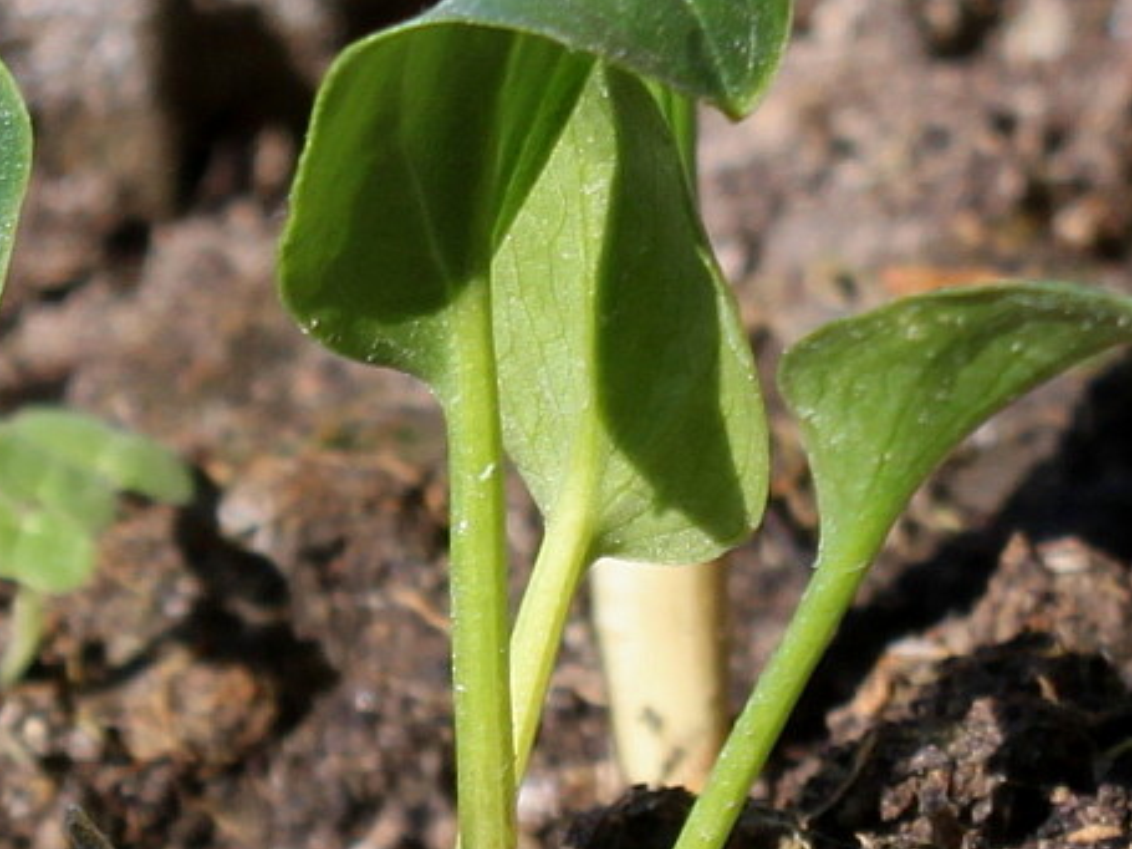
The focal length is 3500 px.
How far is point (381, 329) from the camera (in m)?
0.192
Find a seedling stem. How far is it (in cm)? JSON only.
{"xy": [483, 800], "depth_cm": 20.0}
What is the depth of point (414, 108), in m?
0.181
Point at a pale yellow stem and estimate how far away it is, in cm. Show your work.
Location: (663, 668)
Edge pixels: (653, 566), (675, 785)
Size in the image = sqrt((675 - 653)^2 + (785 - 566)^2) = 220 px
Actual size: about 1.6 cm
Depth = focal length * actual size / size in the image = 3500 * 1.6 / 220 = 25.5 cm
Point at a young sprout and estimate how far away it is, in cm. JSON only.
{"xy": [541, 344], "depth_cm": 20.6}
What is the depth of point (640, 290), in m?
0.197
